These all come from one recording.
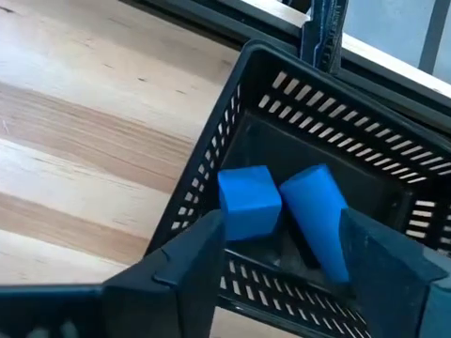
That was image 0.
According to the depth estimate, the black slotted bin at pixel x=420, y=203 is 18.9 centimeters from the camera.
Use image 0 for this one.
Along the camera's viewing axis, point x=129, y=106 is 18.2 centimeters out.
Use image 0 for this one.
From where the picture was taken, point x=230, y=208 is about 15.4 centimeters away.
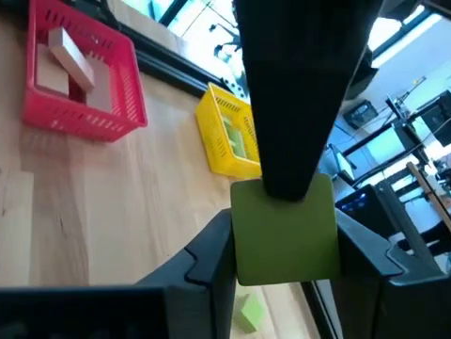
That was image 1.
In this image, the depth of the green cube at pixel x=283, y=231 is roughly 8.7 centimeters.
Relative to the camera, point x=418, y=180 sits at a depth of 287.7 centimeters.
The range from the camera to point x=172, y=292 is 4.4 centimeters.
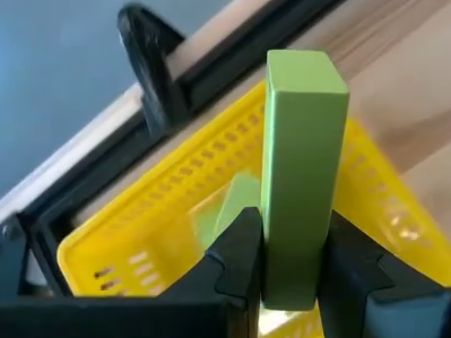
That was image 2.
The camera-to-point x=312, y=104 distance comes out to 6.9 centimeters.
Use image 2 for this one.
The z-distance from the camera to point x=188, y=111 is 21.0 centimeters.
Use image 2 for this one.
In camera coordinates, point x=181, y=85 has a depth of 21.2 centimeters.
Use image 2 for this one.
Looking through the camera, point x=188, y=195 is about 20.9 centimeters away.
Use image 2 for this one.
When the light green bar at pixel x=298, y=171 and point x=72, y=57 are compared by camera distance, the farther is point x=72, y=57.
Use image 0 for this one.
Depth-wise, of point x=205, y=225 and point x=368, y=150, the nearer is point x=205, y=225.
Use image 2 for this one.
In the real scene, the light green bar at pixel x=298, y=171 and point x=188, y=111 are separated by 14.4 centimeters, point to point.
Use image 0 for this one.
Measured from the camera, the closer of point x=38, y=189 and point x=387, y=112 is point x=387, y=112.
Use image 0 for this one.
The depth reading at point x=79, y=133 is 17.7 centimeters.
